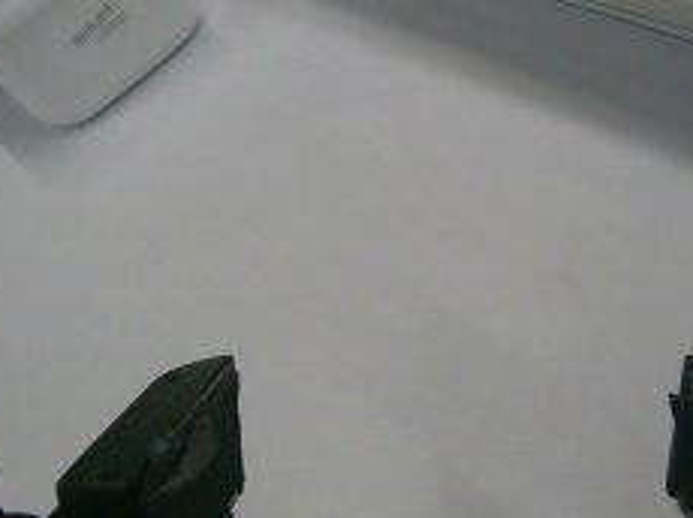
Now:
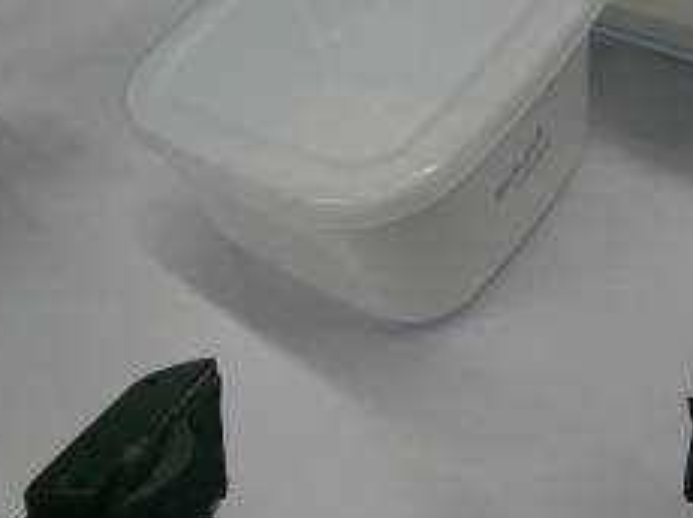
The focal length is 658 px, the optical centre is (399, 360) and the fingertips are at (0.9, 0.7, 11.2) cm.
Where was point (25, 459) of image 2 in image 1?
[73, 437]
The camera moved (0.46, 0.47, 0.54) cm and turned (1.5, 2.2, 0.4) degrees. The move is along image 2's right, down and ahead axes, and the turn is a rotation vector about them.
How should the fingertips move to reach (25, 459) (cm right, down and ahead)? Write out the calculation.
Match in image 1: (73, 437)
Lens distortion: small, but the parallax is too slight for a reliable depth
Depth ≈ 22.5 cm
Right of the camera = (x - centre x) * depth / focal length = (25 - 399) * 22.5 / 658 = -12.8 cm
Down from the camera = (y - centre y) * depth / focal length = (459 - 360) * 22.5 / 658 = 3.4 cm
From the fingertips = (right, down, depth) - fingertips = (-12.8, 3.4, 22.5) - (0.9, 0.7, 11.2) = (-13.7, 2.7, 11.3) cm
Between the fingers? no
